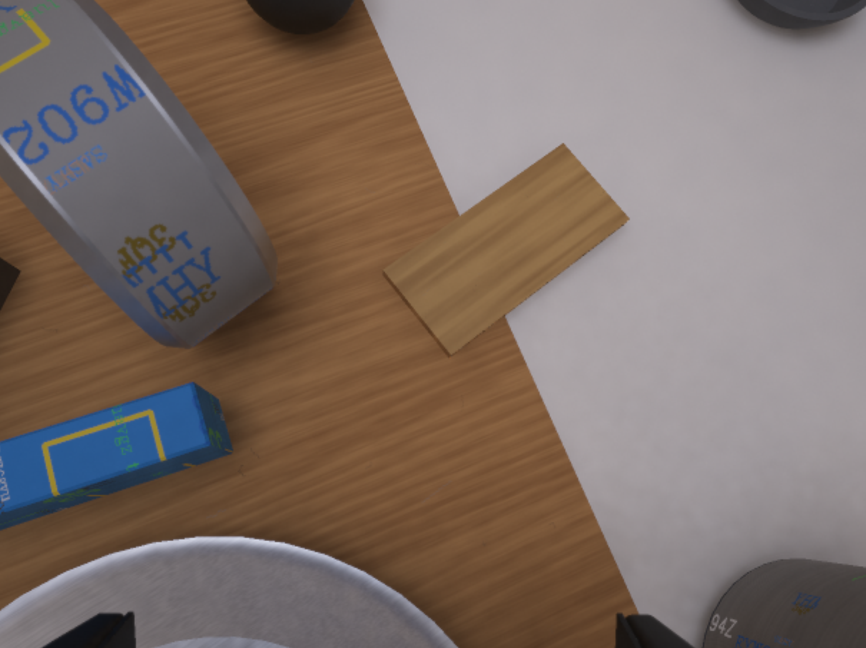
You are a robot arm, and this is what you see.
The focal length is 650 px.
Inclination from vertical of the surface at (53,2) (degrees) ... 72
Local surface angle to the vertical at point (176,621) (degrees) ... 67
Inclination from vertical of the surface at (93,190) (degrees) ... 58
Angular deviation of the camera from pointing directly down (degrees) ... 16
